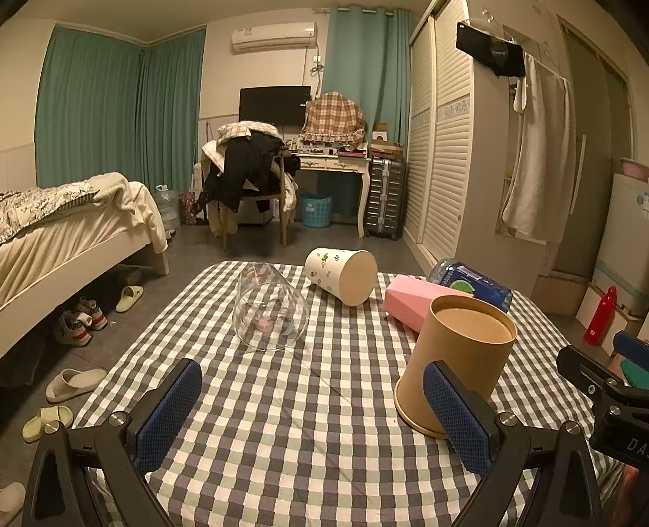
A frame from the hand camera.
point 521,355 depth (from camera): 0.25 metres
farther target (point 223,161, point 343,126): Point 343,126
point 209,327 observed depth: 0.27 metres
camera-to-point 415,268 distance: 1.77 metres
point 262,105 to point 443,71 depth separation: 0.96 metres
Distance (point 343,126, point 443,71): 1.10 metres
